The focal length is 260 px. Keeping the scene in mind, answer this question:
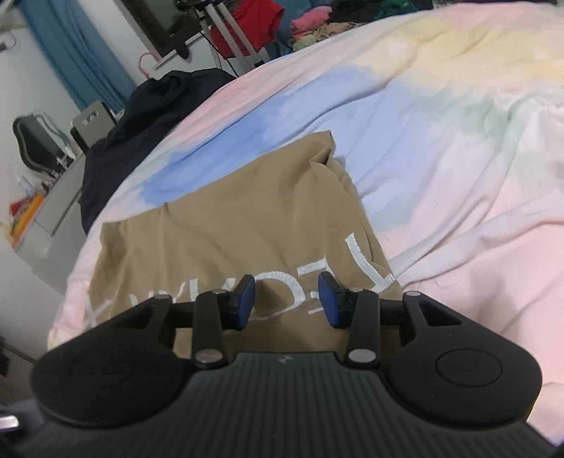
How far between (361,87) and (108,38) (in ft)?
6.537

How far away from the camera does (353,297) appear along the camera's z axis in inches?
3.77

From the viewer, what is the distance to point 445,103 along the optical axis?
230 millimetres

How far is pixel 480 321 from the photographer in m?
0.106

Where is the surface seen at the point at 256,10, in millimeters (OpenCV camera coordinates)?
(-141, -958, 912)

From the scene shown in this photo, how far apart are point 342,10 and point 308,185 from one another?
4.289 feet

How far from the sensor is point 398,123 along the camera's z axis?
0.772 feet

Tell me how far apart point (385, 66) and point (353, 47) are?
122 mm

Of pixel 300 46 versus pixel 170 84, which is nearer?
pixel 170 84

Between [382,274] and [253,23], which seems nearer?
[382,274]

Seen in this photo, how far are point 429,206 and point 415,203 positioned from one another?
0.011 m

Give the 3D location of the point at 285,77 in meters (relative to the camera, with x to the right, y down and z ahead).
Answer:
(-0.002, -0.259, 0.429)

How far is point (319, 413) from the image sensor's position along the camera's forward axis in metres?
0.039

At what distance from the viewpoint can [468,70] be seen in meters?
0.251

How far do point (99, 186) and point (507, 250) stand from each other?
0.683m

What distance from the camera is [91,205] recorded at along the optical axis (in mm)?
489

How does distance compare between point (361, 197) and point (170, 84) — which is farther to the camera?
point (170, 84)

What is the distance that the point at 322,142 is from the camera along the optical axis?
220mm

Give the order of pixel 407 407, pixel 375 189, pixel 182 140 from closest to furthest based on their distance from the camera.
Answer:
pixel 407 407
pixel 375 189
pixel 182 140

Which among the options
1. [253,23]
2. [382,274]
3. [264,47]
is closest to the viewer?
[382,274]

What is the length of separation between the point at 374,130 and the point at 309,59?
30.8 cm

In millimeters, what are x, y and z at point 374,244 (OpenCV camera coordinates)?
(51, 15, 145)

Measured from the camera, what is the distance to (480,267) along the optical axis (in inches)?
4.88
